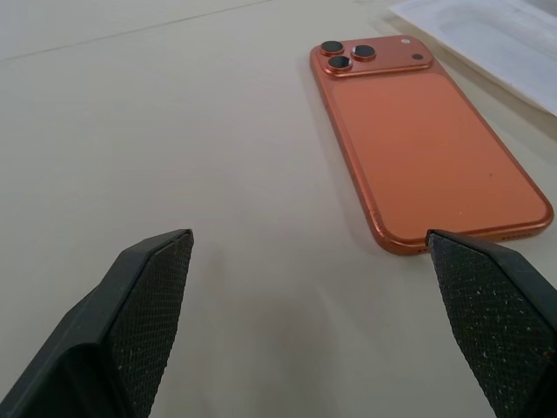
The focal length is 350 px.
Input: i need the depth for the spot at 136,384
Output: about 64 mm
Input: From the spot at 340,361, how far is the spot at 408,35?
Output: about 224 mm
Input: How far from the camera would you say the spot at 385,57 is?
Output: about 204 mm
